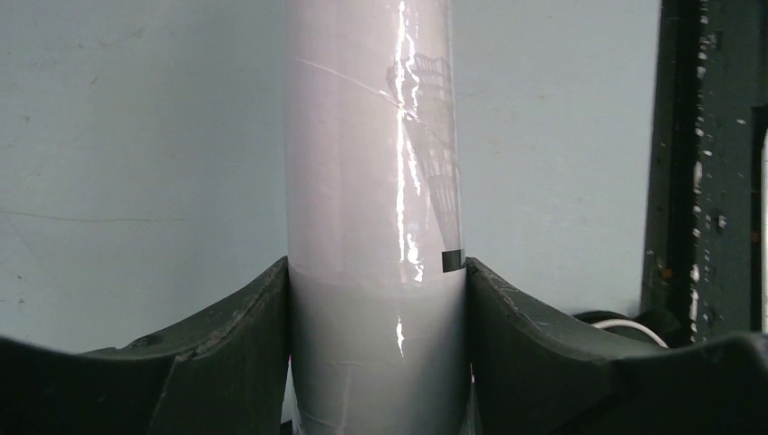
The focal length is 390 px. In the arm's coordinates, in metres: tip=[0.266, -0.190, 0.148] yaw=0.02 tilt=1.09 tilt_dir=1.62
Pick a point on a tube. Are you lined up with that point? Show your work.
Tube: pixel (372, 181)
Going straight down, the gripper lands at: (381, 265)
Offset right in the image ≈ 0.000 m
Offset up in the image ≈ 0.019 m
Image right, in the arm's axes = (cos(yaw), sin(yaw)) = (cos(0.02), sin(0.02)) = (1.000, 0.020)
Image up, in the arm's axes = (-sin(yaw), cos(yaw)) = (-0.020, 1.000)
Move = offset right × image right + offset up × image up = 0.000 × (1.000, 0.020) + 0.019 × (-0.020, 1.000) = (0.000, 0.019) m
New position = tip + move = (0.266, -0.190) + (0.000, 0.019) = (0.266, -0.171) m
Length of the move = √(0.000² + 0.019²) = 0.019 m
Lined up (within 0.02 m)? 0.019 < 0.02, so yes
